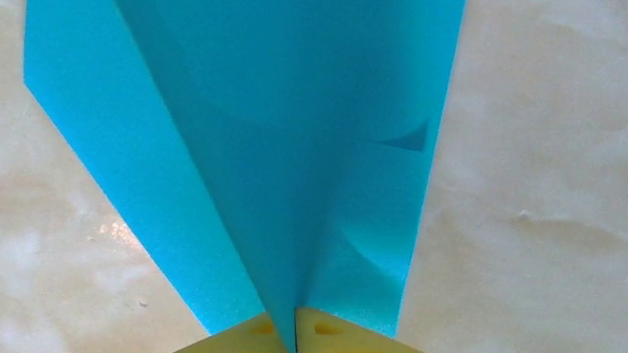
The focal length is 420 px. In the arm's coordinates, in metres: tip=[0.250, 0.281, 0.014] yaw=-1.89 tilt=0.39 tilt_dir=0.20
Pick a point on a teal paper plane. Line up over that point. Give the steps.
Teal paper plane: pixel (269, 126)
Where the gripper would land: (297, 317)
Offset right in the image ≈ -0.005 m
Offset up in the image ≈ 0.045 m
Image right, in the arm's axes = (cos(yaw), sin(yaw)) = (cos(-1.89), sin(-1.89)) = (-0.314, -0.949)
Image up, in the arm's axes = (-sin(yaw), cos(yaw)) = (0.949, -0.314)
Move = offset right × image right + offset up × image up = -0.005 × (-0.314, -0.949) + 0.045 × (0.949, -0.314) = (0.044, -0.009) m
Goal = tip + move = (0.250, 0.281) + (0.044, -0.009) = (0.294, 0.272) m
Length of the move = √(0.044² + (-0.009)²) = 0.045 m
Lined up before moving (within 0.02 m)? 0.045 ≥ 0.02, so no
